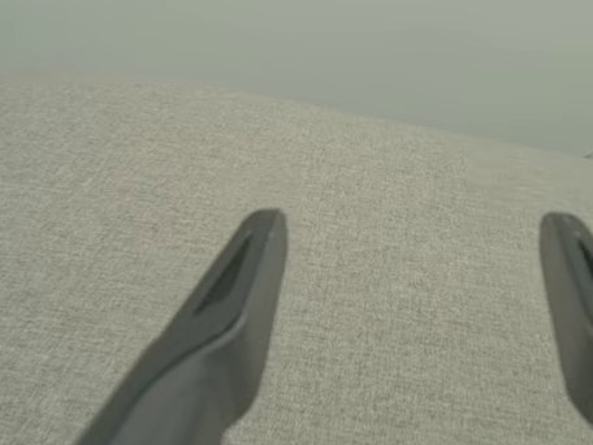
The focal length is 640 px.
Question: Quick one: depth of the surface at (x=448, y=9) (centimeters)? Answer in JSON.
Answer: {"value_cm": 65.2}

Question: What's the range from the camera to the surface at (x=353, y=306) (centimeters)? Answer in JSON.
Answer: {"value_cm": 26.1}

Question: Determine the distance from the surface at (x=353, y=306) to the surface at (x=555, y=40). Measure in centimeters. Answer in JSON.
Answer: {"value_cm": 51.2}

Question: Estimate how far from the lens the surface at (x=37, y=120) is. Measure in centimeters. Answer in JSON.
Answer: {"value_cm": 37.5}

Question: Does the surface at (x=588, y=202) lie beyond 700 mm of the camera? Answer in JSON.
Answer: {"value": false}

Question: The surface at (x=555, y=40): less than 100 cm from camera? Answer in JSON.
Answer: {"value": true}

